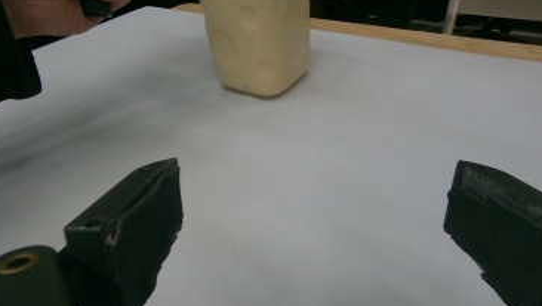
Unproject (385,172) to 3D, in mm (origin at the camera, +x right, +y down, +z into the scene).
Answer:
(83, 14, 231)

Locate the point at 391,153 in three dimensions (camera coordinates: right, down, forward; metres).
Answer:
(0.093, 0.000, 0.245)

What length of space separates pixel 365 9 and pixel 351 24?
1489 mm

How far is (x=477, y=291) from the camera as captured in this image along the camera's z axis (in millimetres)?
159

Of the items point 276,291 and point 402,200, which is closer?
point 276,291

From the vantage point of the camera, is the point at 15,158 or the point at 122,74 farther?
the point at 122,74

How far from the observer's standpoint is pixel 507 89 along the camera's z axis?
0.29 meters

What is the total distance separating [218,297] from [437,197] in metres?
0.15

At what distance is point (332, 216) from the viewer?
0.677 feet

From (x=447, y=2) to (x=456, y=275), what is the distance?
175.2 cm

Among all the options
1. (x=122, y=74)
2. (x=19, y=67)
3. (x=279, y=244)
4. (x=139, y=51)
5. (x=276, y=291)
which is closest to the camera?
(x=276, y=291)

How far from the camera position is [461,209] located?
3.34 inches

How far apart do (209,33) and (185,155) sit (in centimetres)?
12.1

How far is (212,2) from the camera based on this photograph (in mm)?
280

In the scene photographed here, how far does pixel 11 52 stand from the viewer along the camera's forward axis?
0.23 meters

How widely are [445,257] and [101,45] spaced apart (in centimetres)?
53.0

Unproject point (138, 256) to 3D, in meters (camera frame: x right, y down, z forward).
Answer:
(-0.030, 0.023, 0.072)

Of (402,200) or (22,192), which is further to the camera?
(22,192)

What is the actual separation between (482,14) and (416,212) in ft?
5.29

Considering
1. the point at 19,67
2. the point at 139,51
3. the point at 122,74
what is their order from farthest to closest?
the point at 139,51 → the point at 122,74 → the point at 19,67

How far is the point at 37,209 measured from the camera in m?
0.24

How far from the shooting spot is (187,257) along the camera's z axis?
195mm

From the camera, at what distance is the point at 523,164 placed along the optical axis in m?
0.22
